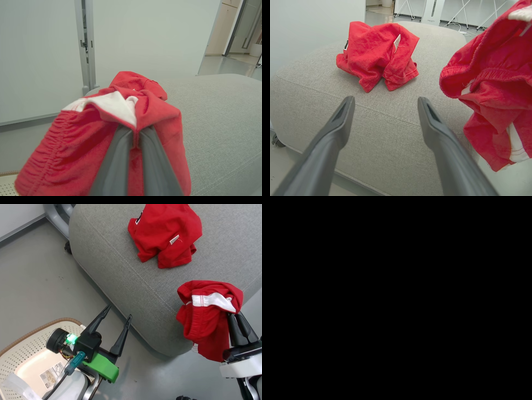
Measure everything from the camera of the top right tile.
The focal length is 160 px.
What's the length of the vector from the light-grey seat at pixel (381, 133) to point (481, 47), in centimeters? 21.4 cm
In terms of depth, which comes first from the camera: the light-grey seat at pixel (381, 133) or point (437, 41)? the light-grey seat at pixel (381, 133)
If you measured straight from point (372, 18) to point (454, 36) with a ruler, what would you get, in centimeters? 285.6 cm
Which is further into the scene, point (372, 18) or point (481, 47)? point (372, 18)
Say which is nearer to the lens: point (365, 169) or point (454, 36). point (365, 169)
Looking at this photo, what's the depth of point (415, 26), in centimeters? 93.0 cm
I want to know how far point (403, 99) is from the camera. Give it in centimeters. 32.1 cm
Estimate the real-world distance between point (365, 169) and point (403, 99). Give it in centimeters. 17.8 cm
